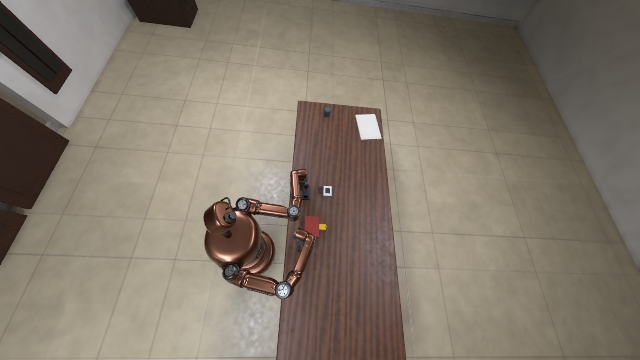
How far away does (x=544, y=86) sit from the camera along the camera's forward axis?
450.7 centimetres

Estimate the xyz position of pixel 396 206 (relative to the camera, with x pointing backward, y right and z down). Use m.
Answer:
(-3.113, 1.052, 0.364)

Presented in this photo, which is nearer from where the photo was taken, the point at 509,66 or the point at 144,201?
the point at 144,201

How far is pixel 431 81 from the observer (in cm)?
419.2

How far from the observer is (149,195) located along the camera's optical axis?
279.7 cm

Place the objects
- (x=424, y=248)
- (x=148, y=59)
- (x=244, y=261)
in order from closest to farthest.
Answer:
(x=244, y=261) → (x=424, y=248) → (x=148, y=59)

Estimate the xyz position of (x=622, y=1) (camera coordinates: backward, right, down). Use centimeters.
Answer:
(-349.6, 467.3, -275.7)

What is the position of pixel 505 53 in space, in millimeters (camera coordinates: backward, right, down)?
(-4796, 3931, -2681)

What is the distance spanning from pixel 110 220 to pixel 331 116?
9.305ft

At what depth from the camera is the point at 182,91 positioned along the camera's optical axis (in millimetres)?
3471

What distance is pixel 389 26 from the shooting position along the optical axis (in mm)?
4713

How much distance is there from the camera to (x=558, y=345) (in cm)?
264.5

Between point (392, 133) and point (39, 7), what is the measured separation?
15.286 feet

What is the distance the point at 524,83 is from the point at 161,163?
652.9 centimetres

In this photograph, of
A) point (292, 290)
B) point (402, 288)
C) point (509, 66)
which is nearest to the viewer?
point (292, 290)

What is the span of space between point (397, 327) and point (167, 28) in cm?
549.7

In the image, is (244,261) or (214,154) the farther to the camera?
(214,154)

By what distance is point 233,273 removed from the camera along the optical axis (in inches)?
57.26

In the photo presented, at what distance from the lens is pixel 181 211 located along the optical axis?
276.4 centimetres

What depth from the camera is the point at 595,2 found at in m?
3.828

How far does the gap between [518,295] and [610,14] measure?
4704 millimetres

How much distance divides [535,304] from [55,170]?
6.153 meters
